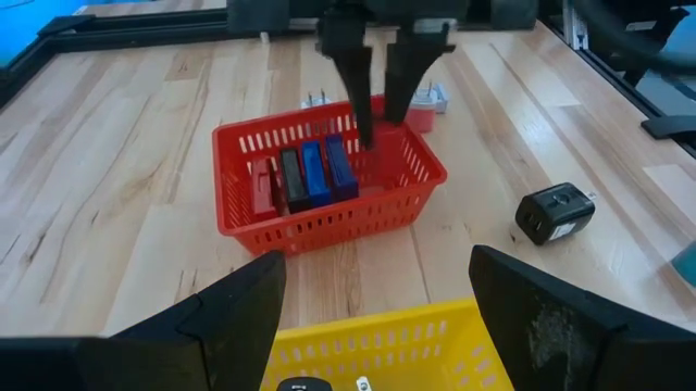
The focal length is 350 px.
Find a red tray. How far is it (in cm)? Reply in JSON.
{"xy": [399, 172], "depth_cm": 29.8}
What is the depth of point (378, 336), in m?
0.18
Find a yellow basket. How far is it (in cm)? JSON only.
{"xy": [421, 348], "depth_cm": 19.4}
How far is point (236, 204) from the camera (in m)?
0.25
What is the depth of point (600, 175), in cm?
31.1
